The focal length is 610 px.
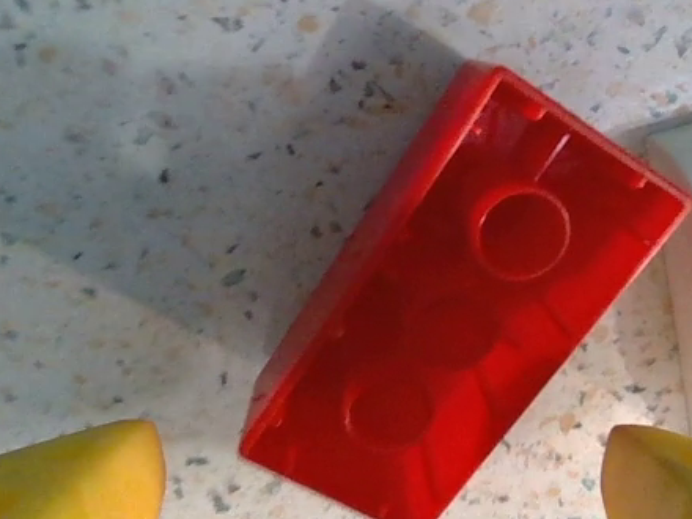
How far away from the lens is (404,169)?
8.8cm

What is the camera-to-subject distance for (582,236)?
8.0 cm

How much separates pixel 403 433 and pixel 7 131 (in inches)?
3.00

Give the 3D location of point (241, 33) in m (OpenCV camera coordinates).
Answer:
(-0.016, -0.034, 0.091)

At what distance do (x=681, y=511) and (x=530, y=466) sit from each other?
51mm

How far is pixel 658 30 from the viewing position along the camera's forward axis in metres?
0.090

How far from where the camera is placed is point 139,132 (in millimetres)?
96

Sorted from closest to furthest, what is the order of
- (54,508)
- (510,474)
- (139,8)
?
(54,508) < (139,8) < (510,474)

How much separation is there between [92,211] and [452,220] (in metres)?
0.059

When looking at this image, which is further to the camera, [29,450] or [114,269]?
[114,269]

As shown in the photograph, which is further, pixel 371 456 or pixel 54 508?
pixel 371 456

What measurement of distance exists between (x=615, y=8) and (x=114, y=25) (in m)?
0.075

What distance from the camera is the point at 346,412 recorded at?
0.294ft

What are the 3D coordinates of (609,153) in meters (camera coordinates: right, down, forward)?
(0.032, -0.013, 0.073)

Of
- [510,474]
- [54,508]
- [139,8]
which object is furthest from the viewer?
[510,474]

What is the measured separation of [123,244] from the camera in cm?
10.3

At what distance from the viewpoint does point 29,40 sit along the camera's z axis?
9.1 cm

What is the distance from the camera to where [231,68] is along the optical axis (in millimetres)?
92

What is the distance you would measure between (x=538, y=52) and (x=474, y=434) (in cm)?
5.8

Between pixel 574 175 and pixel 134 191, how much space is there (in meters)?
0.067

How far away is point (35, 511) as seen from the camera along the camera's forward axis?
67 mm

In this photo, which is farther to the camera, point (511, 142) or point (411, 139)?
point (411, 139)

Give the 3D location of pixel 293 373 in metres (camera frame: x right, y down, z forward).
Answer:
(-0.007, 0.016, 0.087)
